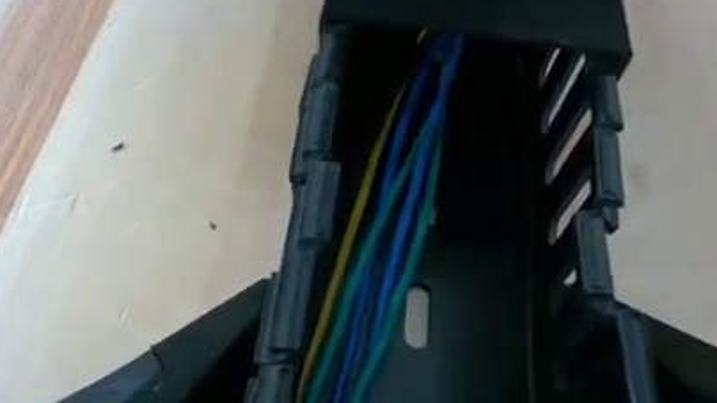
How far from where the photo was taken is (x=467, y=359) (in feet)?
0.312

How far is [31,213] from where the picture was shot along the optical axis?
12.1cm

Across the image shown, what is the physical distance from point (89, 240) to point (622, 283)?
113mm

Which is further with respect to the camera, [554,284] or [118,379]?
[554,284]

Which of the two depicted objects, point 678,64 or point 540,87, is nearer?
point 540,87

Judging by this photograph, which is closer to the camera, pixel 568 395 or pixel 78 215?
pixel 568 395

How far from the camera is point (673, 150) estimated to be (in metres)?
0.143

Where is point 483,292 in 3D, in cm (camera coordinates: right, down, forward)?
(2.2, 1.6, 9.9)

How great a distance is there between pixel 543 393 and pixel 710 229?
0.070 metres

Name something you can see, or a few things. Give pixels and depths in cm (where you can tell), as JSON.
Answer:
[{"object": "cables", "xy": [387, 233]}, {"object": "rail", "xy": [476, 320], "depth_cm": 9.7}]

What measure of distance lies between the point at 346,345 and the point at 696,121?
4.61 inches

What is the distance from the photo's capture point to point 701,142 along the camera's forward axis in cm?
14.5

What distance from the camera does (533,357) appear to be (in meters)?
0.095

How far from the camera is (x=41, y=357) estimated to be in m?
0.108

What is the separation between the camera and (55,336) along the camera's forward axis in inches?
4.35

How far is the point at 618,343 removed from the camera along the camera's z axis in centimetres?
7.7

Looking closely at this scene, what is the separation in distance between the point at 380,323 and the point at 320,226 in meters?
0.024

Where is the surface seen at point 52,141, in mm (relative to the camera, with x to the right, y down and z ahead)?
(-70, -14, 131)
